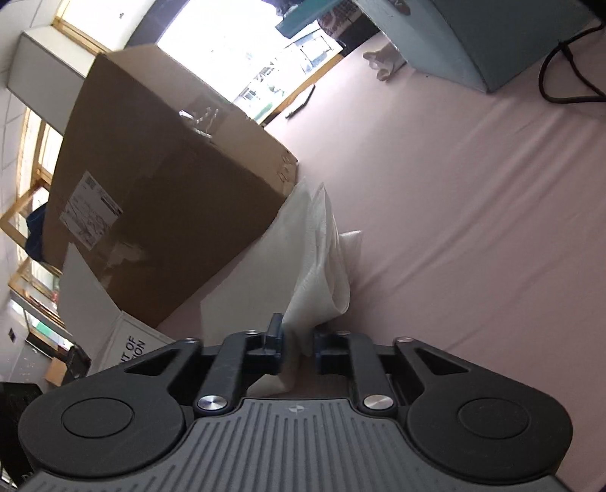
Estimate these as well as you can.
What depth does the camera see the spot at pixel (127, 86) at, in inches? about 8.1in
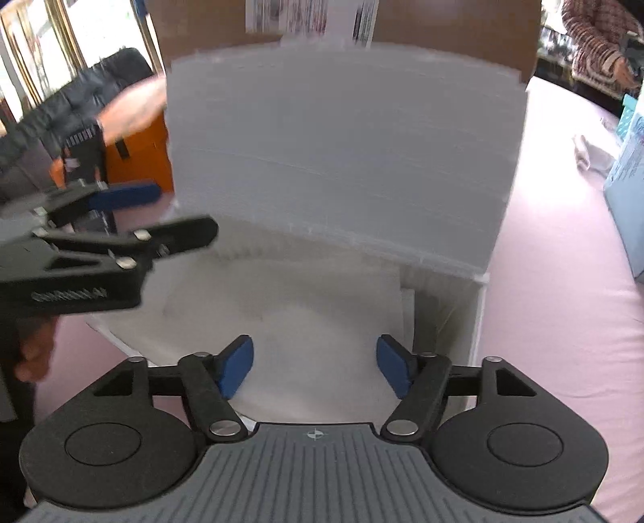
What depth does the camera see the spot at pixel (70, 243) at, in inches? about 4.5in
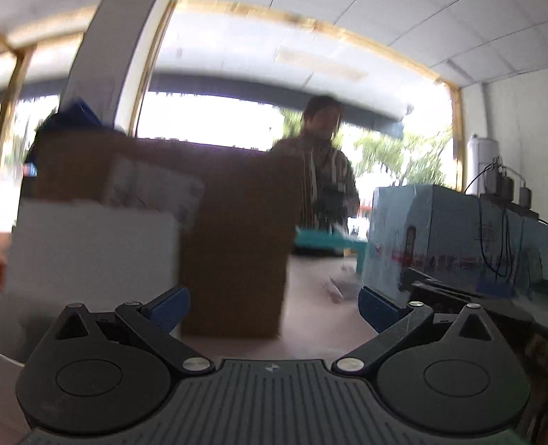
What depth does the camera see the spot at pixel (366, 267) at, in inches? about 21.1in
